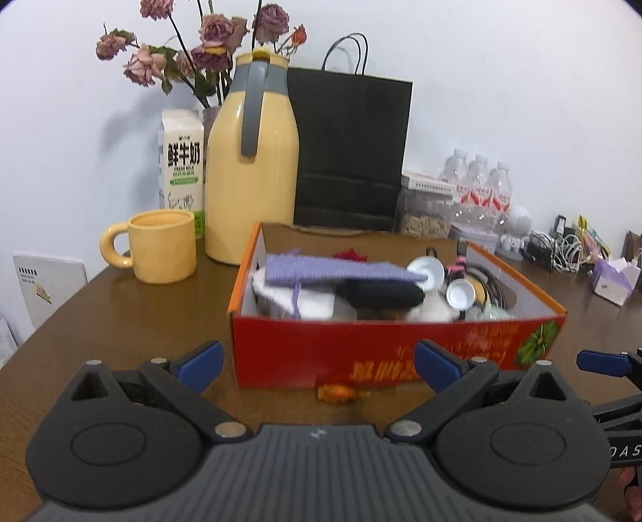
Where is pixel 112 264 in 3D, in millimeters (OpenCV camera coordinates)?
(-288, -6, 348)

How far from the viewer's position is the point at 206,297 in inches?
13.32

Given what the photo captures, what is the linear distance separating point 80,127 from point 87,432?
34.13 inches

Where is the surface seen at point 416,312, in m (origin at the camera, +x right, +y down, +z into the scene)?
(0.095, 0.043, 0.280)

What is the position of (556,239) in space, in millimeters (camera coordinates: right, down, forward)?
(678, -83, 656)

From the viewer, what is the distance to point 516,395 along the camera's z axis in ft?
0.214

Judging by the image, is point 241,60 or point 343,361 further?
point 241,60

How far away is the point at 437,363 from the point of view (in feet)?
0.368

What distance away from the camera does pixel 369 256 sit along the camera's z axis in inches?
16.60

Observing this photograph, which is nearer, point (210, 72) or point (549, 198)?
point (210, 72)

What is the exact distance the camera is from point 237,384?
0.710 feet

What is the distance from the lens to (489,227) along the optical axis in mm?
629

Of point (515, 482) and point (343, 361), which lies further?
point (343, 361)

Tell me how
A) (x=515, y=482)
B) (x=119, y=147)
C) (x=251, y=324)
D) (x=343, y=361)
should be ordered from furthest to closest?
1. (x=119, y=147)
2. (x=343, y=361)
3. (x=251, y=324)
4. (x=515, y=482)

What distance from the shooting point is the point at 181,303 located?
0.318m

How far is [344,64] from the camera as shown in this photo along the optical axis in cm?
53.3

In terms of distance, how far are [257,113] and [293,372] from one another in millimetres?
286

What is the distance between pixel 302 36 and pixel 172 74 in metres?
0.233

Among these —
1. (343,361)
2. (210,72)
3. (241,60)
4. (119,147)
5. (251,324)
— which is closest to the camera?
(251,324)

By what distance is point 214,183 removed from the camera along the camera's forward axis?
0.390 m

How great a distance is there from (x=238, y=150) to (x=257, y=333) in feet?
0.870

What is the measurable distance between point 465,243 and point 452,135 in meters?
0.409

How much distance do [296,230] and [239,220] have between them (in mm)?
81
